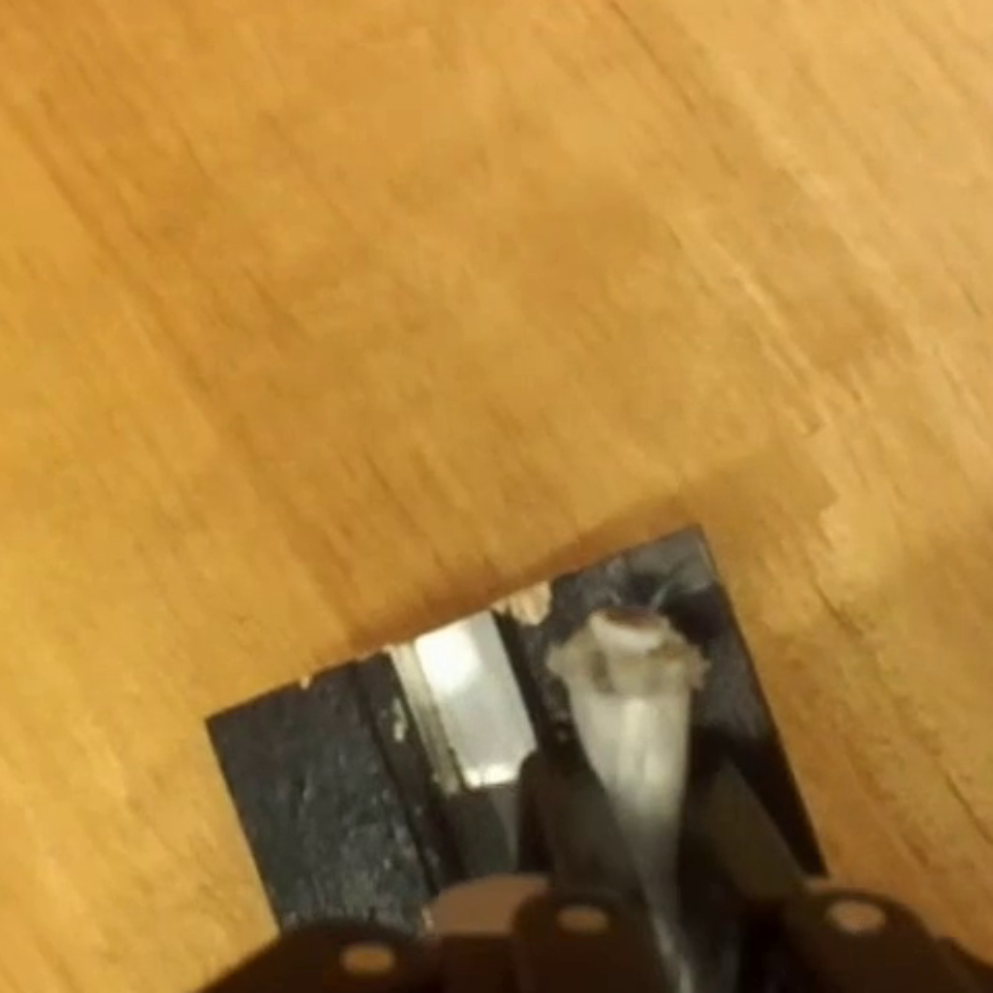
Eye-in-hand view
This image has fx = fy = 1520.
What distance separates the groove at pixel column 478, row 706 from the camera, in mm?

192

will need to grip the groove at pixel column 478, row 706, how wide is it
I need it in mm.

15

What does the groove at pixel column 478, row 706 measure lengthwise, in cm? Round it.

2

